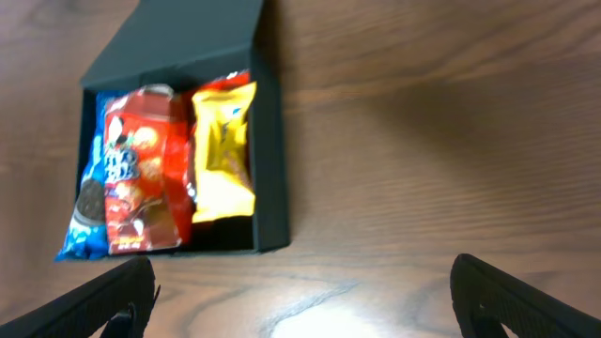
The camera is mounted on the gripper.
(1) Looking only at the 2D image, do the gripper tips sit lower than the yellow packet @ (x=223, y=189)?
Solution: Yes.
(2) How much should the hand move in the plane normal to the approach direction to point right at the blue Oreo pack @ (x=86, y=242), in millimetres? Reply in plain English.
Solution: Go 189 millimeters left and 101 millimeters down.
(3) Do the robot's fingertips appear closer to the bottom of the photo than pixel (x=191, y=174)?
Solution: Yes.
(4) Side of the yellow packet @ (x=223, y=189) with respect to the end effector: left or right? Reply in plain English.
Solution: Left, judging by the image.
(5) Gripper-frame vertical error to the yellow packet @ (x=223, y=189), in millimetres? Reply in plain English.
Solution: Shift 44 millimeters down.
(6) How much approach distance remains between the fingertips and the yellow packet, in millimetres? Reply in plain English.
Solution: That'd be 139 millimeters.
